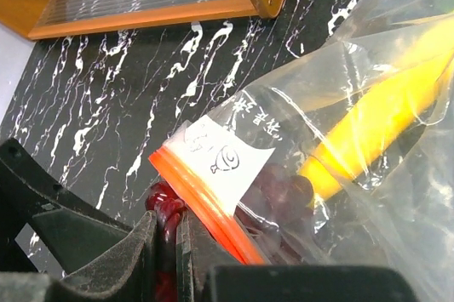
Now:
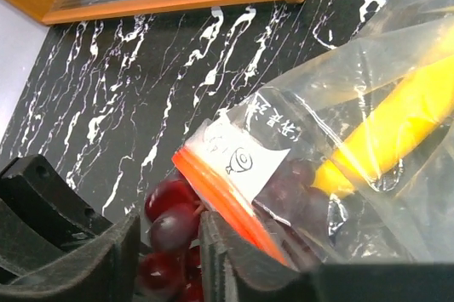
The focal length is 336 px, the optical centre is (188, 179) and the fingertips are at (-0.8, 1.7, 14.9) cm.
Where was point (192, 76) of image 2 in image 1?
[174, 88]
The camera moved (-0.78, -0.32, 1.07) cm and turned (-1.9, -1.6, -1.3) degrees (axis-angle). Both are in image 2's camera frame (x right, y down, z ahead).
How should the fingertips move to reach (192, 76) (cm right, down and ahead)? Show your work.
In image 1: (174, 88)
Lens distortion: small
Without the rotation = (174, 88) rotated by (1.9, 1.6, 1.3) degrees = (186, 76)
Shift in x = 186 - 192 = -6 px, too small to triangulate
Depth by eye ≈ 37.8 cm
Right of the camera = (x - centre x) * depth / focal length = (192 - 188) * 37.8 / 336 = 0.4 cm
Down from the camera = (y - centre y) * depth / focal length = (76 - 179) * 37.8 / 336 = -11.6 cm
From the fingertips = (right, down, depth) - fingertips = (0.4, -11.6, 37.8) - (-0.8, 1.7, 14.9) = (1.2, -13.3, 22.9) cm
Is that point where the fingertips would close? no
